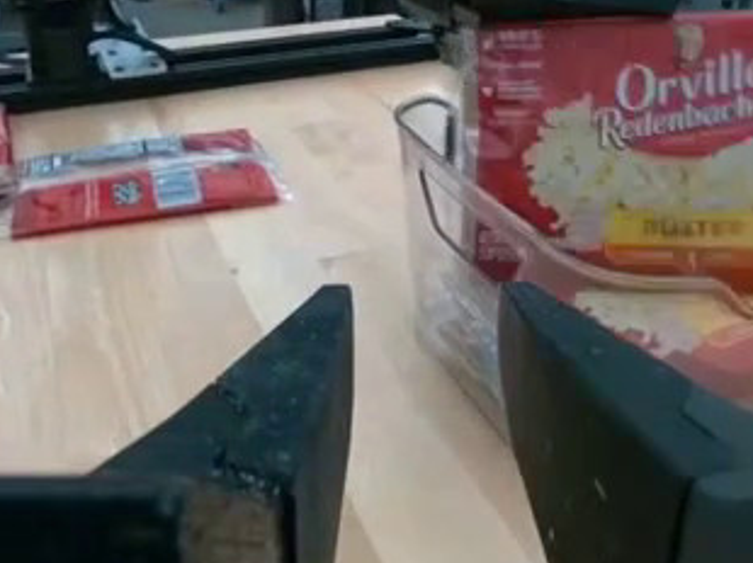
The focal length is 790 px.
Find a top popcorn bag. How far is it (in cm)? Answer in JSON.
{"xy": [695, 139], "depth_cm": 28.6}
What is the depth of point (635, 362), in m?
0.078
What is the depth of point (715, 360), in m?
0.266
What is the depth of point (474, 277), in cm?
29.2
